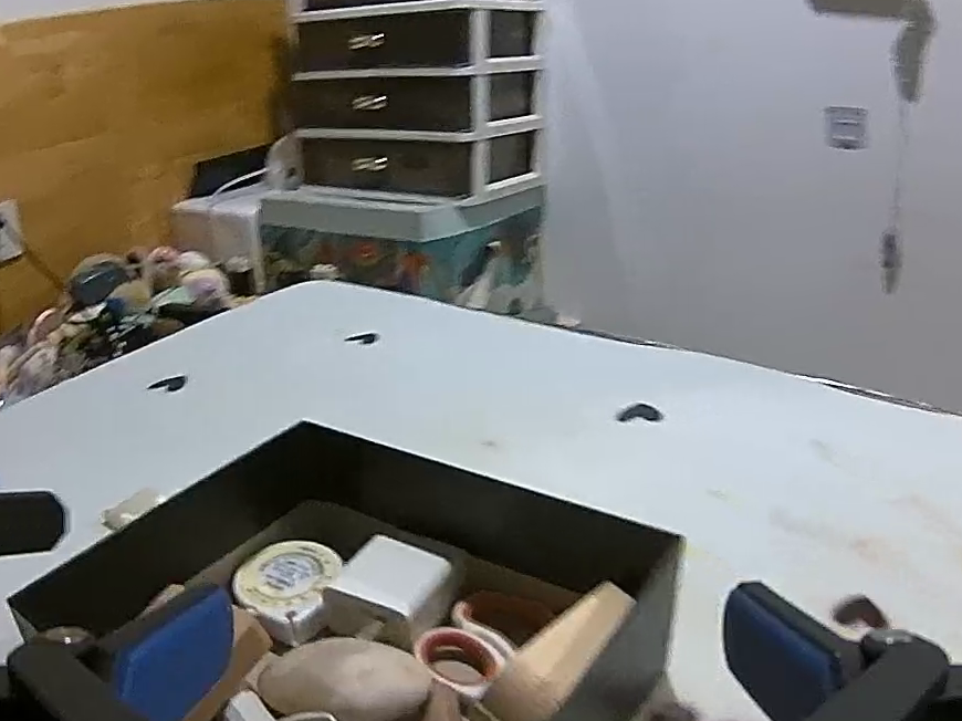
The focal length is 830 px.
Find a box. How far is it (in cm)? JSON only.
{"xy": [464, 252], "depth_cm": 114.2}
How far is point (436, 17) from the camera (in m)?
1.03
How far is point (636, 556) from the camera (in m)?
0.31
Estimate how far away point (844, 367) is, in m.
1.10
